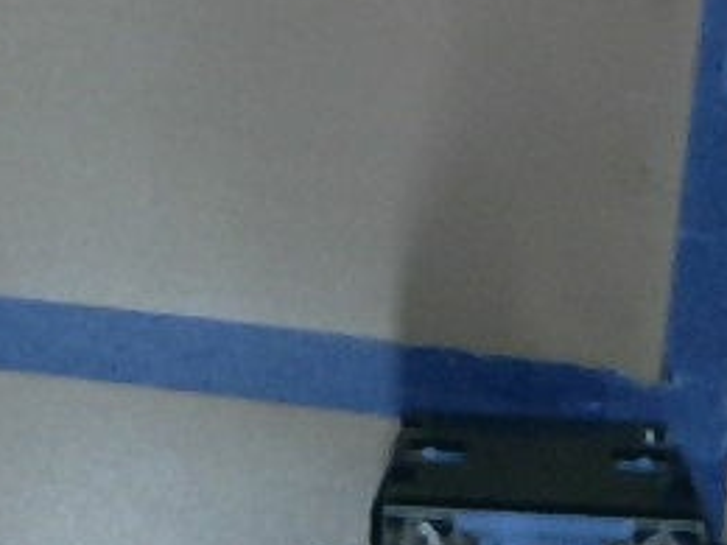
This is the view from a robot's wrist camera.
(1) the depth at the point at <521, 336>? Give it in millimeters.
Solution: It's 164mm away.
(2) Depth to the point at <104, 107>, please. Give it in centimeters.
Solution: It's roughly 17cm from the lens.
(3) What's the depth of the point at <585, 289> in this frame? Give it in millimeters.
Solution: The depth is 162mm.
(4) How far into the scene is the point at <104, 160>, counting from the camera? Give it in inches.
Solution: Looks like 7in.
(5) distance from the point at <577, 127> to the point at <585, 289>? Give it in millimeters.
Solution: Estimated: 20mm.
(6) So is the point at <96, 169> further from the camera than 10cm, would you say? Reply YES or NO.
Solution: YES.
